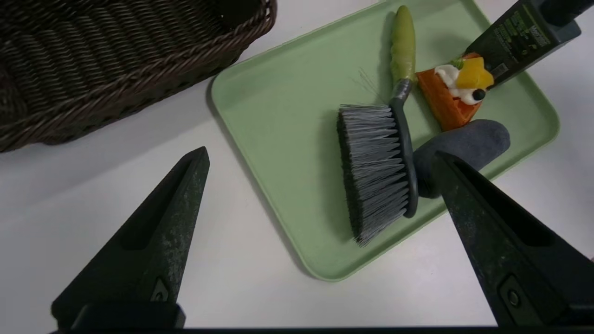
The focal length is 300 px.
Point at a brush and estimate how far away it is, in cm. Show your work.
Pixel: (374, 136)
Endpoints: (337, 127), (407, 125)
Size in the image = √((407 − 337)² + (127 − 125)²) = 70 px
Actual size ≈ 7.5 cm
Distance from the camera = focal length × actual size / size in the image = 300 × 7.5 / 70 = 32.1 cm
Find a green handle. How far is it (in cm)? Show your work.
Pixel: (403, 30)
Endpoints: (392, 45), (415, 44)
Size in the image = √((415 − 392)² + (45 − 44)²) = 23 px
Actual size ≈ 2.7 cm
Distance from the camera = focal length × actual size / size in the image = 300 × 2.7 / 23 = 35.2 cm
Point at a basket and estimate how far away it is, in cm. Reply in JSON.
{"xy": [100, 56], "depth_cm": 33.6}
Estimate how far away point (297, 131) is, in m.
0.35
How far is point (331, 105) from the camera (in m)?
0.36
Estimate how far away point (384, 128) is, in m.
0.32
